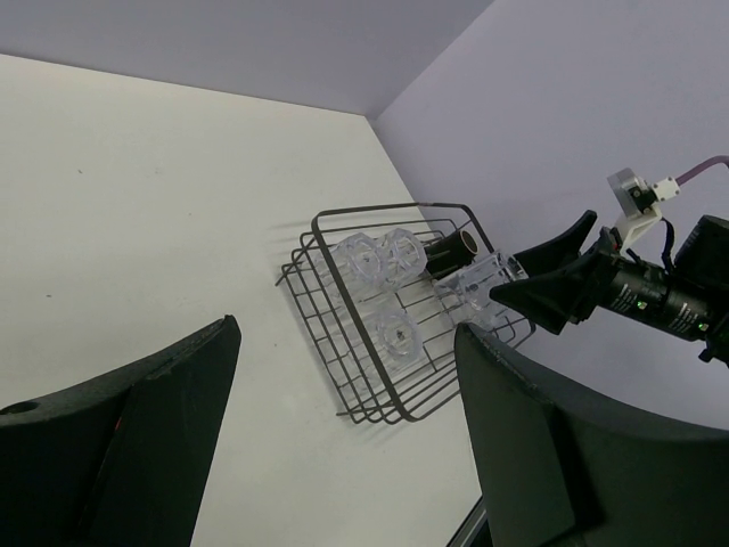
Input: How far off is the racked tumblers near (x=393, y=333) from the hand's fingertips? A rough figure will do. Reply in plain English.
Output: The racked tumblers near (x=393, y=333) is located 36 centimetres from the end effector's fingertips.
